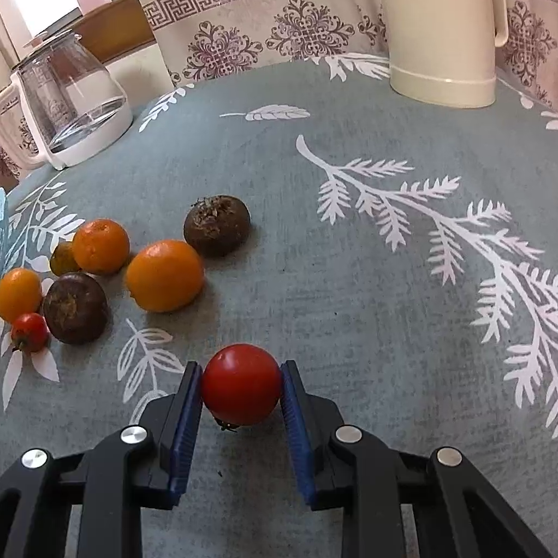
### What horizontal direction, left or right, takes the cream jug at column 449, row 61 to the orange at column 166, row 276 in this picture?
left

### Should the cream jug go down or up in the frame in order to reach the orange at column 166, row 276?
down

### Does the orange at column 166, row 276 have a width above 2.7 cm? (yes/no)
yes

